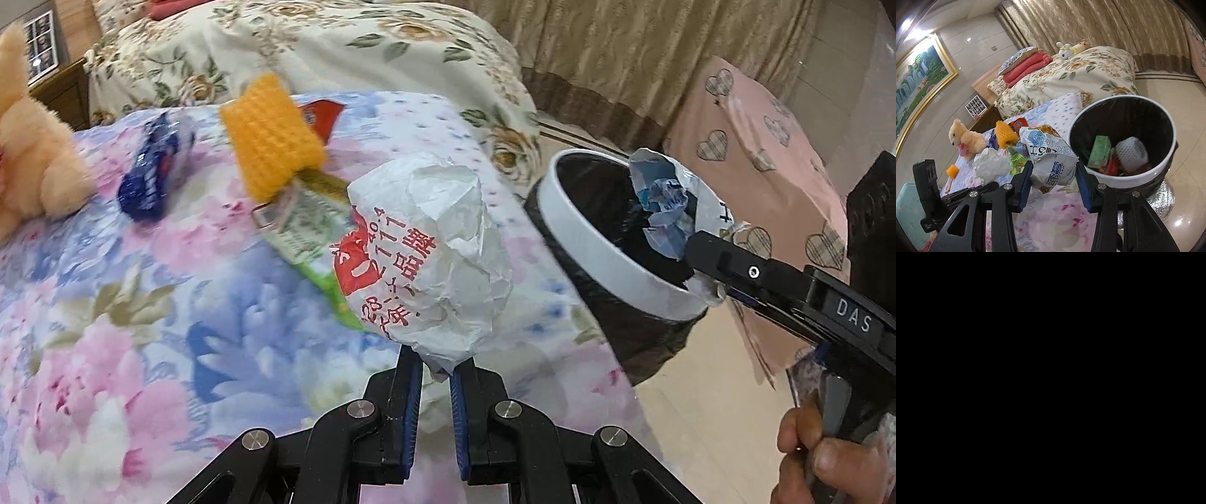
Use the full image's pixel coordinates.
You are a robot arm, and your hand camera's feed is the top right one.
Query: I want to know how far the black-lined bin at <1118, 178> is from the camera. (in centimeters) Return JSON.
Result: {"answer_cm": 11.9}
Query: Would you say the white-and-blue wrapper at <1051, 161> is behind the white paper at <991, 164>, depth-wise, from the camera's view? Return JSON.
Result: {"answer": false}
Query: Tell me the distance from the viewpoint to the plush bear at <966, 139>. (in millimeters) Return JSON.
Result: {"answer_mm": 429}
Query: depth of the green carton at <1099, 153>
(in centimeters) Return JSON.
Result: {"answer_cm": 26.3}
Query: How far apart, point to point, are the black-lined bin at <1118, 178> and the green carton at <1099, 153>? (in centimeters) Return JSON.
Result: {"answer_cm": 14.8}
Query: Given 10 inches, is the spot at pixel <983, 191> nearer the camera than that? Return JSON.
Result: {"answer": true}
